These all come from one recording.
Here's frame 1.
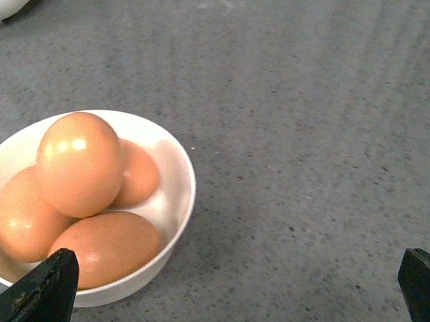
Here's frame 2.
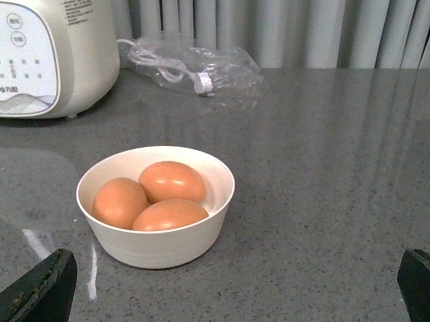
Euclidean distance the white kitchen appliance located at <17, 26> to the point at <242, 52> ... 33.8 centimeters.
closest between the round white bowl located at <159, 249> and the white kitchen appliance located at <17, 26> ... The round white bowl.
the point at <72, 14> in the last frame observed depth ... 44.3 centimeters.
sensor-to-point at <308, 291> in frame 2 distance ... 26.8 centimeters.
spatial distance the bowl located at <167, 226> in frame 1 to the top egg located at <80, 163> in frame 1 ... 7.0 centimeters.
